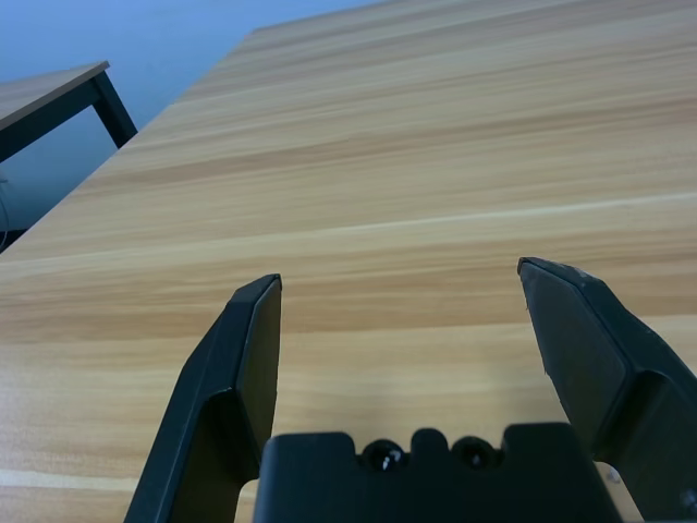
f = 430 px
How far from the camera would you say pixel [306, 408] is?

I'd say 6.3 inches.

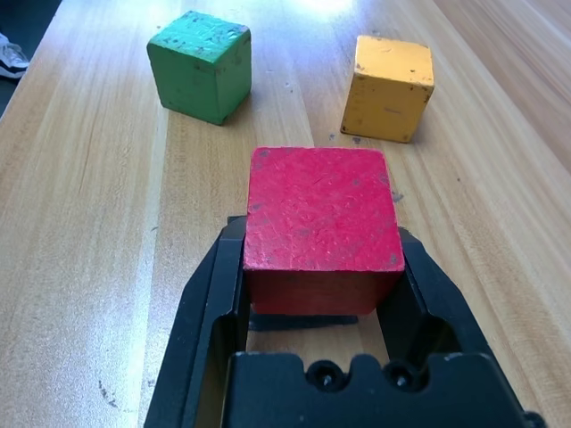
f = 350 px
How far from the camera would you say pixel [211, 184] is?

I'd say 6.9 inches.

